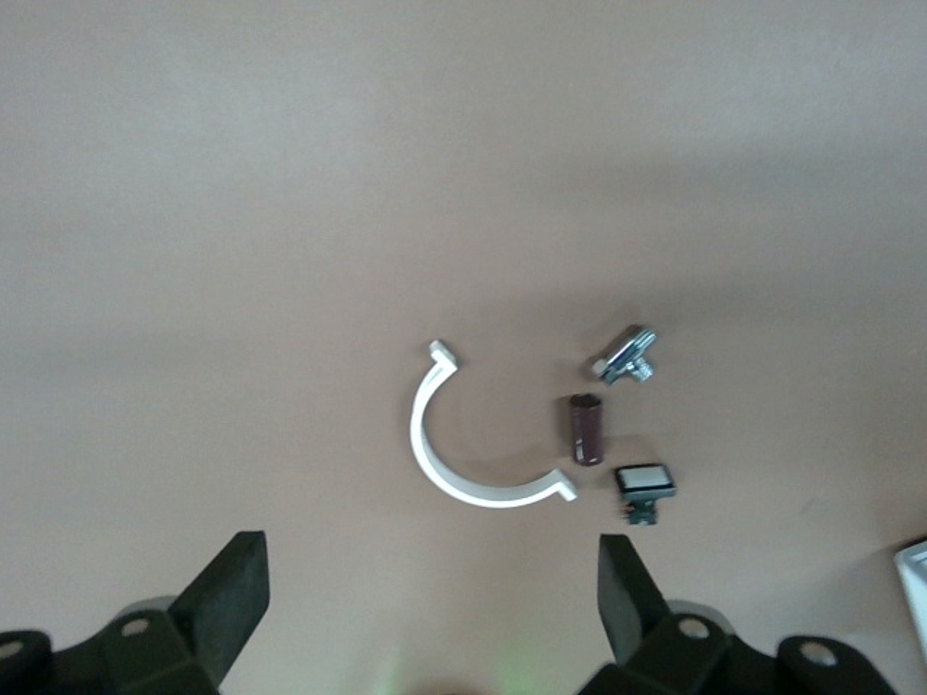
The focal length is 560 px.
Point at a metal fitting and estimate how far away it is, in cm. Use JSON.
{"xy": [623, 361], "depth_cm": 49.0}
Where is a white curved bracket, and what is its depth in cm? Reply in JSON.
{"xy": [555, 484], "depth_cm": 53.4}
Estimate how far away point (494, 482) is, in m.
0.551
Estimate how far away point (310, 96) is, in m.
0.430
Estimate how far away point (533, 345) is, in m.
0.502
